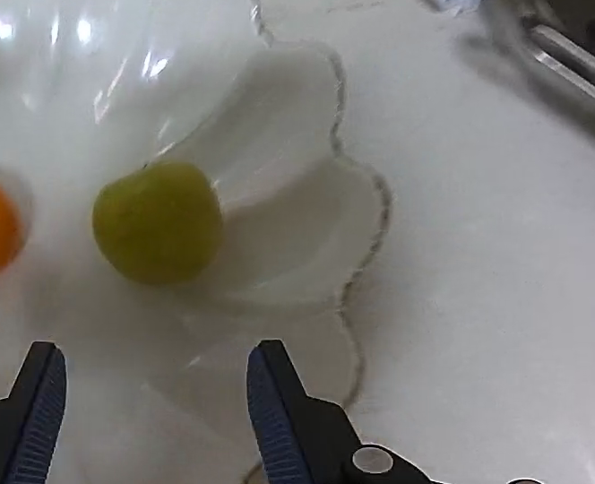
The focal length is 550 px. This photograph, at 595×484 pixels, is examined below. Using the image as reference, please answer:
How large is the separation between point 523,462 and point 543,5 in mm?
235

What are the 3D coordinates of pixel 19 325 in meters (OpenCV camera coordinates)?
(-0.109, 0.035, 0.198)

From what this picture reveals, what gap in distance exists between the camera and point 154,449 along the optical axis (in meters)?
0.175

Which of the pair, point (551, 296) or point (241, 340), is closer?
point (241, 340)

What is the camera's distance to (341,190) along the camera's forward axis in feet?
0.633

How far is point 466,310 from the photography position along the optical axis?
254mm

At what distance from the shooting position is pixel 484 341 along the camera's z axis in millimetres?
249

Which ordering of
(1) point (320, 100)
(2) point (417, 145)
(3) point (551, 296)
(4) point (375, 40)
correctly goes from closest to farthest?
(1) point (320, 100)
(3) point (551, 296)
(2) point (417, 145)
(4) point (375, 40)

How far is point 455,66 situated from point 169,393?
26.1cm

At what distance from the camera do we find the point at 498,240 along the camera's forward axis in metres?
0.276

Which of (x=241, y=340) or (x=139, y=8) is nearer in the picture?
(x=241, y=340)

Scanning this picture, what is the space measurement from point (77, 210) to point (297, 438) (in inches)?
6.86

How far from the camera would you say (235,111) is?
0.749 feet

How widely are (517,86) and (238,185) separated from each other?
22.0 cm

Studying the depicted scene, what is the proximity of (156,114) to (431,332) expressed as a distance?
0.160 m

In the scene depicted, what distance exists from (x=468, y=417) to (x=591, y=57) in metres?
0.186

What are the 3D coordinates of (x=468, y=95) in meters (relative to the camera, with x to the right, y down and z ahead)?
(0.108, -0.086, 0.321)

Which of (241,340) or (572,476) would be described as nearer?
(241,340)

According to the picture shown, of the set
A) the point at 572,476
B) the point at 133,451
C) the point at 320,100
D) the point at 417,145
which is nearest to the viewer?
the point at 133,451

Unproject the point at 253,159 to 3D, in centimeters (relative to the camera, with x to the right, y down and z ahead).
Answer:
(-1.8, -3.4, 22.3)

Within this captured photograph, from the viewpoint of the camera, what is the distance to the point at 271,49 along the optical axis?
0.219m

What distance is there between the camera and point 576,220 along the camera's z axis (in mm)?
295

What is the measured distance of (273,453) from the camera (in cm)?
9.7
